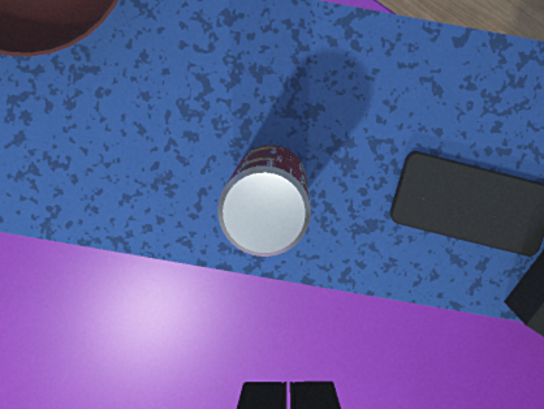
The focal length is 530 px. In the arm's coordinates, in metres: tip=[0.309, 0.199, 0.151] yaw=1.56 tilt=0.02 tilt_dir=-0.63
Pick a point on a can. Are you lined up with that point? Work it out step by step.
Can: at (266, 202)
Where the gripper would land: (290, 189)
Gap right in the image ≈ -0.018 m
Gap up in the image ≈ -0.009 m
Image right, in the arm's axes = (cos(yaw), sin(yaw)) = (cos(1.56), sin(1.56)) = (0.011, 1.000)
Image up, in the arm's axes = (-sin(yaw), cos(yaw)) = (-1.000, 0.011)
Move = gap right × image right + gap up × image up = -0.018 × (0.011, 1.000) + (-0.009) × (-1.000, 0.011) = (0.009, -0.018) m
Target = tip + move = (0.309, 0.199) + (0.009, -0.018) = (0.318, 0.181) m
Length of the move = √(0.009² + (-0.018)²) = 0.02012 m
Lined up (within 0.02 m)? 0.02012 ≥ 0.02, so no
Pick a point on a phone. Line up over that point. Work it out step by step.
Phone: at (473, 203)
Where the gripper would land: (290, 189)
Gap right in the image ≈ 0.166 m
Gap up in the image ≈ -0.038 m
Image right, in the arm's axes = (cos(yaw), sin(yaw)) = (cos(1.56), sin(1.56)) = (0.011, 1.000)
Image up, in the arm's axes = (-sin(yaw), cos(yaw)) = (-1.000, 0.011)
Move = gap right × image right + gap up × image up = 0.166 × (0.011, 1.000) + (-0.038) × (-1.000, 0.011) = (0.040, 0.166) m
Target = tip + move = (0.309, 0.199) + (0.040, 0.166) = (0.349, 0.365) m
Length of the move = √(0.040² + 0.166²) = 0.171 m
Lined up before the move (within 0.02 m)? 0.171 ≥ 0.02, so no
